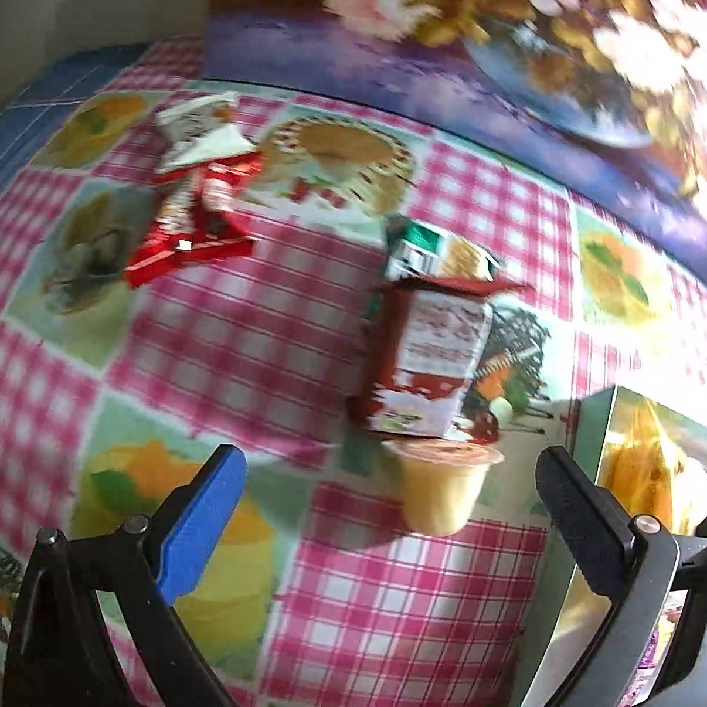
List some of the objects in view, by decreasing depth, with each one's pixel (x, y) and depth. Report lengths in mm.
floral painting: [627, 285], 237 mm
floral painting: [345, 176], 215 mm
red candy wrapper: [197, 222], 147 mm
yellow snack bag: [646, 470], 144 mm
floral painting: [132, 460], 133 mm
yellow jelly cup: [443, 480], 126 mm

